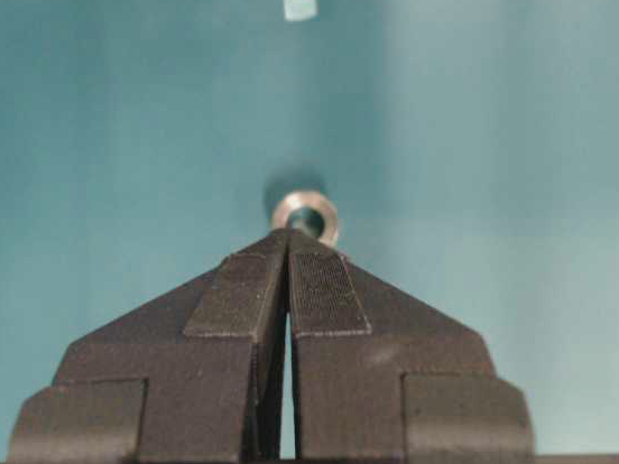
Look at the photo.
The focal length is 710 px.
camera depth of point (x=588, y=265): 264 millimeters
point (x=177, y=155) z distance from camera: 261 millimeters
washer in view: YES
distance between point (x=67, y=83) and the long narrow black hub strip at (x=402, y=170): Not visible
